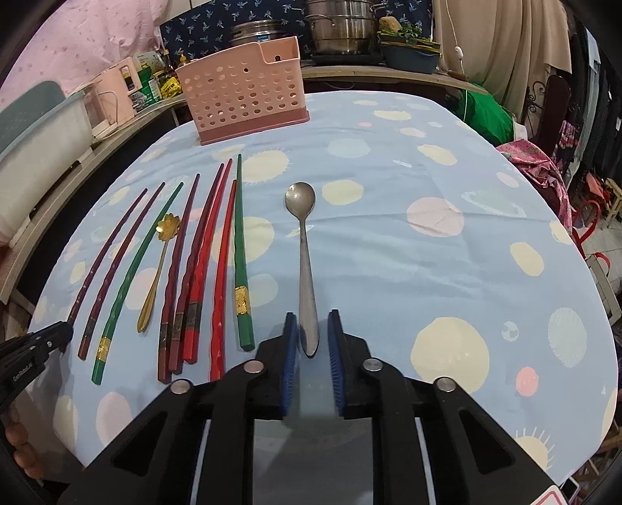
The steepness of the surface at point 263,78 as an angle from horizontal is 89 deg.
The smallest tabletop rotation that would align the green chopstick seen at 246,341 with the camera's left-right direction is 80 deg.
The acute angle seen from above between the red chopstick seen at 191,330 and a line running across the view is 89 deg.
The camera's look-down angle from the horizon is 49 deg.
